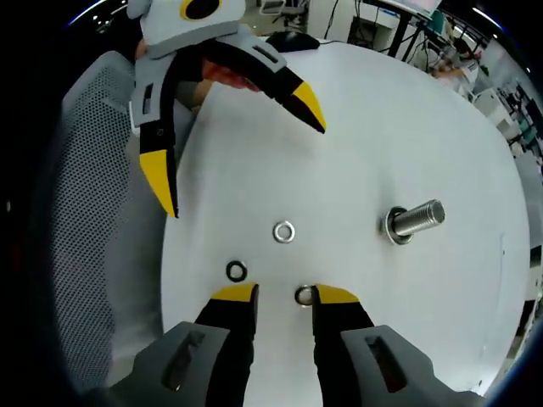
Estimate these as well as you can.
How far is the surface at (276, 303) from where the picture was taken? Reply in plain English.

The camera depth at the surface at (276, 303) is 5.5 inches.

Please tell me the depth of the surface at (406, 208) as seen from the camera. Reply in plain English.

The camera is separated from the surface at (406, 208) by 6.3 inches.

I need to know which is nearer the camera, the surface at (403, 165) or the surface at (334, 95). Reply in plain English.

Between the surface at (403, 165) and the surface at (334, 95), the lens is nearest to the surface at (403, 165).

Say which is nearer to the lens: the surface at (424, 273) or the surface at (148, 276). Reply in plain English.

In this photo, of the surface at (424, 273) and the surface at (148, 276), the one closer to the camera is the surface at (424, 273).

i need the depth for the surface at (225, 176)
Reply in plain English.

The camera sees the surface at (225, 176) at a depth of 6.8 inches.

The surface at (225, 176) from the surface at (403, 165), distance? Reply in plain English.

The distance of the surface at (225, 176) from the surface at (403, 165) is about 8.0 inches.

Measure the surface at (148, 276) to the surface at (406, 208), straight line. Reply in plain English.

distance from the surface at (148, 276) to the surface at (406, 208) is roughly 11.9 inches

